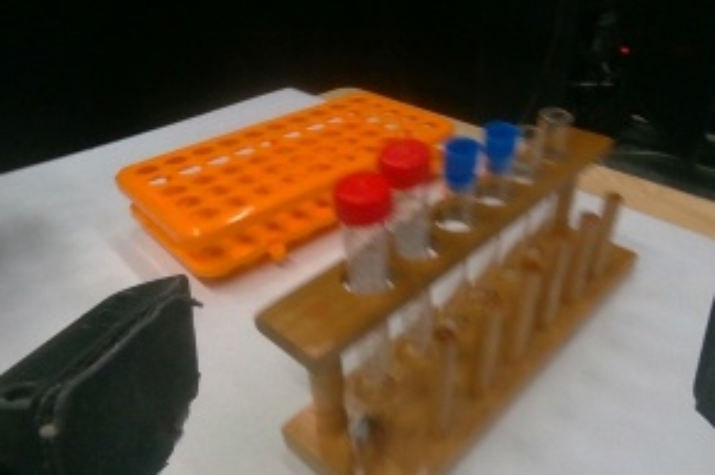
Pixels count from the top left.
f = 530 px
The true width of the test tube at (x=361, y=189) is 1.4 cm.
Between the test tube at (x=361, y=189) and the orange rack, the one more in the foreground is the test tube.
